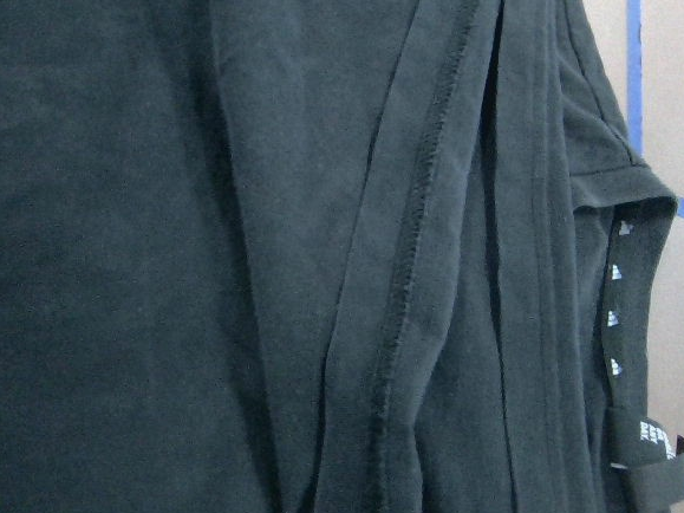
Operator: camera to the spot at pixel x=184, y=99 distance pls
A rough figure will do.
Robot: ~17 centimeters
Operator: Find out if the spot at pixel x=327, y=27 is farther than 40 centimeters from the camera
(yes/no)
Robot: no
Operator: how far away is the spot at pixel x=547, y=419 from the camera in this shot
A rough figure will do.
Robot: ~20 centimeters
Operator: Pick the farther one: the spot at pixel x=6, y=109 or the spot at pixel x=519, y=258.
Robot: the spot at pixel x=519, y=258
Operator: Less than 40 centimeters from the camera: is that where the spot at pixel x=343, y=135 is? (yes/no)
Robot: yes
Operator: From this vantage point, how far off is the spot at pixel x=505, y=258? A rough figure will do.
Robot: ~20 centimeters
